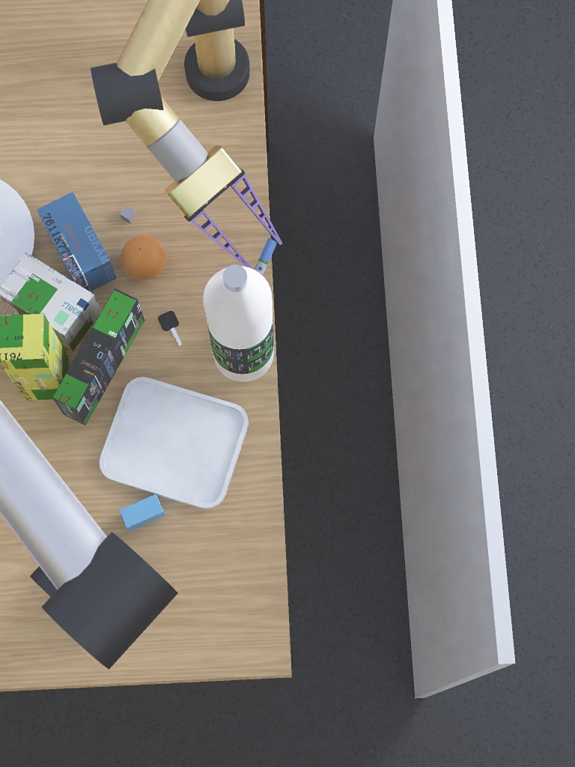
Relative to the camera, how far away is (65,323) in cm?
177.5

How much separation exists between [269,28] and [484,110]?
0.53 metres

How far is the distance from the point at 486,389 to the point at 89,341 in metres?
0.55

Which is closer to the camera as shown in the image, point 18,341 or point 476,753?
point 18,341

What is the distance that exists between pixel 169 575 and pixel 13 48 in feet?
2.84

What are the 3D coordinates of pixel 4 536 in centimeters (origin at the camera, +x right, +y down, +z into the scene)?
(-39.6, 21.4, 176.7)

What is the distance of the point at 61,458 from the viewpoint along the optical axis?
179.8 cm

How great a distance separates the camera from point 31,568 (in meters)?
1.75

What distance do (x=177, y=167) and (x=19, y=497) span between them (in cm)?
61.8

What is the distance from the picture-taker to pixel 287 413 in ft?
8.69

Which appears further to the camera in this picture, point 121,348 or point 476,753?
point 476,753

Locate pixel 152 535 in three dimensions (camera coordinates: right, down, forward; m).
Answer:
(-0.189, 0.213, 1.767)

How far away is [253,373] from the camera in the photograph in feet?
5.90

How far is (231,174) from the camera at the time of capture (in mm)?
1716

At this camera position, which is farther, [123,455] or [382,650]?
[382,650]

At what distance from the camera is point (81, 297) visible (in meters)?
1.79

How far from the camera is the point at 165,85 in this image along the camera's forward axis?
1.96 meters
